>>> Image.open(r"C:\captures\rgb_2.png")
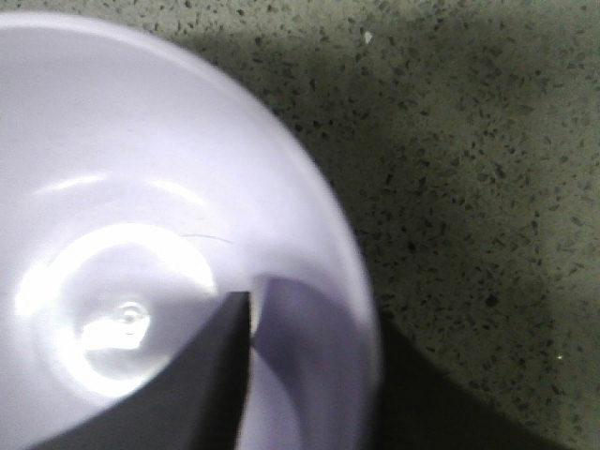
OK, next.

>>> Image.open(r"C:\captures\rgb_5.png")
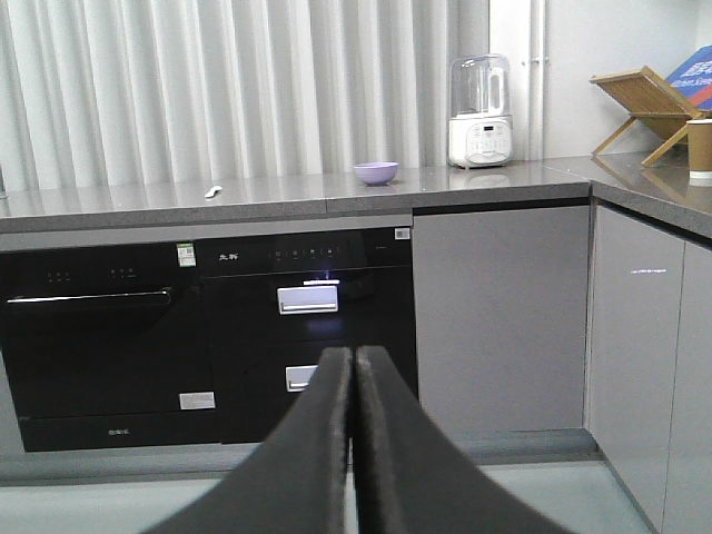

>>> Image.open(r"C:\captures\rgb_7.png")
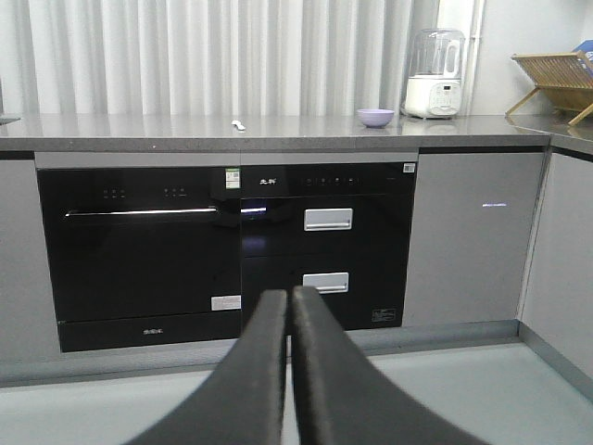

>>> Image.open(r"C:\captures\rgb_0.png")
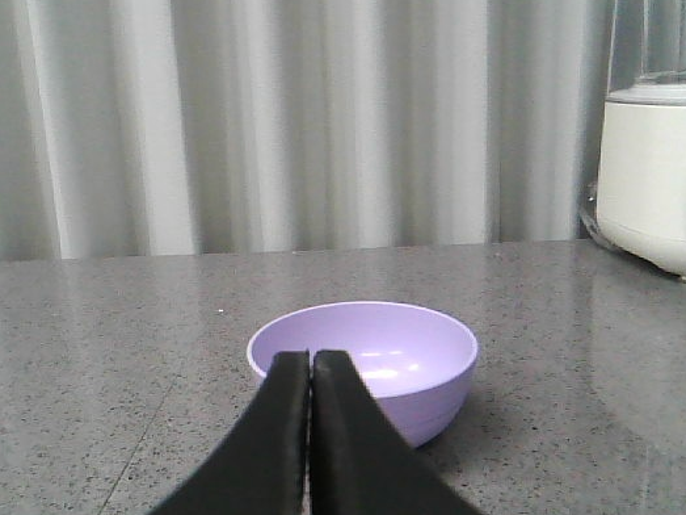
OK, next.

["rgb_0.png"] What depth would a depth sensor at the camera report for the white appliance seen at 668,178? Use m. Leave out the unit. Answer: 0.597
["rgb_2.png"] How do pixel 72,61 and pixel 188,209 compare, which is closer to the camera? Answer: pixel 72,61
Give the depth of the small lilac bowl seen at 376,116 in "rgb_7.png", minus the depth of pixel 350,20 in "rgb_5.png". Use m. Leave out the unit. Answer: -0.346
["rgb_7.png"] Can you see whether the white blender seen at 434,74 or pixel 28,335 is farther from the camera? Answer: white blender seen at 434,74
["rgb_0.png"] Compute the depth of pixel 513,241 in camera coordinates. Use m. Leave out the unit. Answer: 0.826
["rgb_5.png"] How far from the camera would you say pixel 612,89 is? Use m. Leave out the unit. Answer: 1.815
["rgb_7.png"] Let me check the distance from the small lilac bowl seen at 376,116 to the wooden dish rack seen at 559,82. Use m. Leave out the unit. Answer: 0.909
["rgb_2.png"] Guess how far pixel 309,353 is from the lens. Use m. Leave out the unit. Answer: 0.106
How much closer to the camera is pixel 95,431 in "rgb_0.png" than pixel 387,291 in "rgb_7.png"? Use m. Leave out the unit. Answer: 1.227
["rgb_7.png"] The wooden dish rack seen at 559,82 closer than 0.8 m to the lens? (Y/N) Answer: N.
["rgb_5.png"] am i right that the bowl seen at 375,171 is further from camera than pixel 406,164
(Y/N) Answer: N.
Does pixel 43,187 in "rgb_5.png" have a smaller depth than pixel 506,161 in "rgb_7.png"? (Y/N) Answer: N.
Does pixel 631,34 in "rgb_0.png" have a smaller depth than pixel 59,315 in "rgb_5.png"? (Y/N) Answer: Y.
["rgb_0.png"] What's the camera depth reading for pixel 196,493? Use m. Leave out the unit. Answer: 0.073
